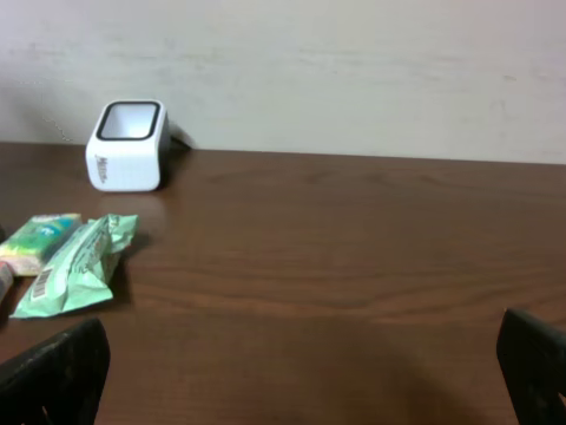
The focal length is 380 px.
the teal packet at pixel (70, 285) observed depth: 29.8cm.
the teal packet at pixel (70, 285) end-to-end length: 10.5cm.
